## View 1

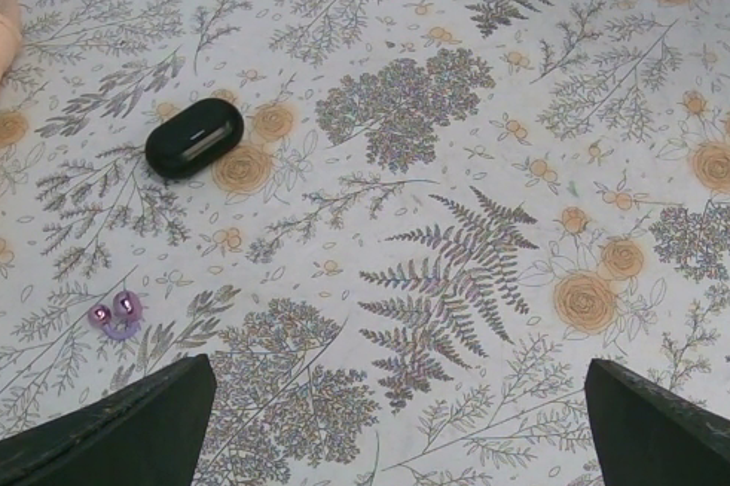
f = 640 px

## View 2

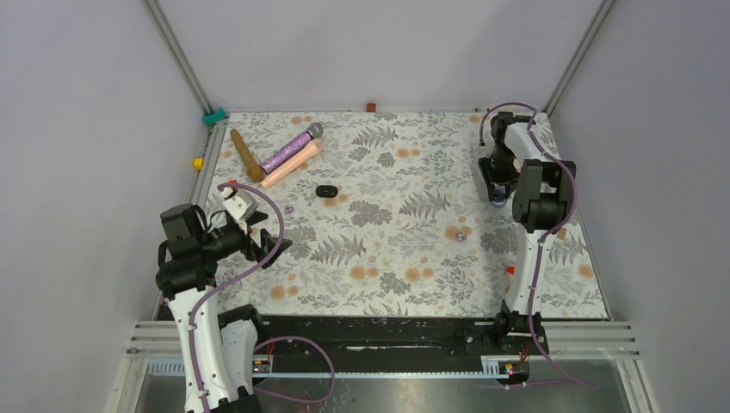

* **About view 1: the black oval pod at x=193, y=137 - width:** 3.9 centimetres
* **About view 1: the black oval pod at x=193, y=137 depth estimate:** 40.1 centimetres
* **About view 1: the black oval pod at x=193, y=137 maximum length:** 6.6 centimetres
